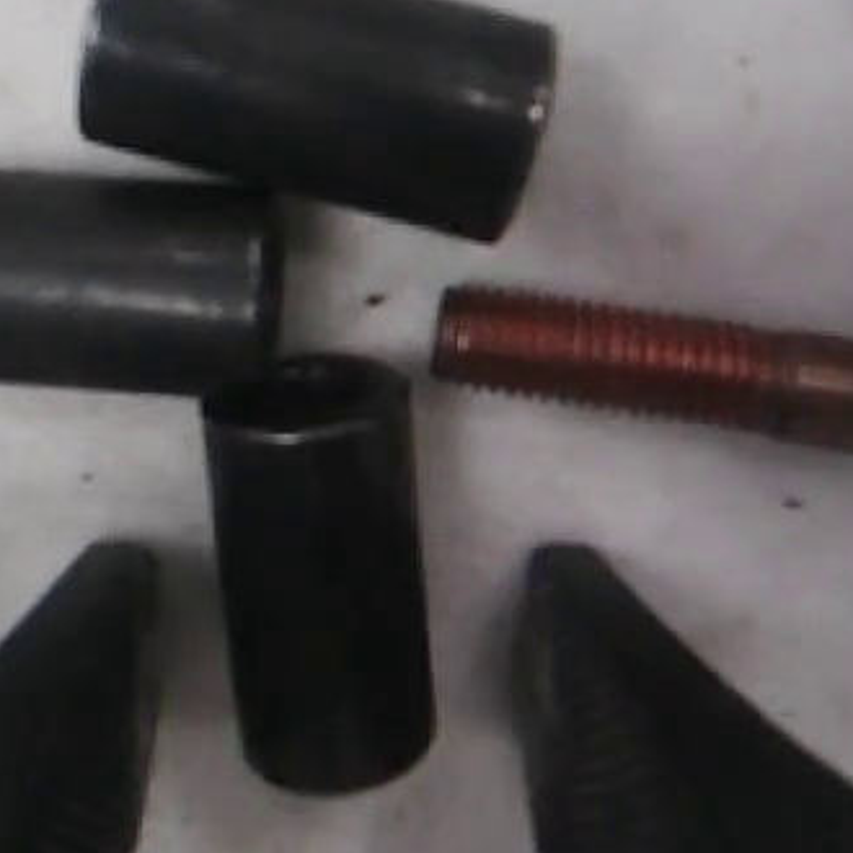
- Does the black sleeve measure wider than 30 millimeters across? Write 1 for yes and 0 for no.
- 0
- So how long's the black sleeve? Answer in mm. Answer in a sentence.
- That's around 38 millimeters.
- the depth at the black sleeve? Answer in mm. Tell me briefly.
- Roughly 103 millimeters from the viewpoint.
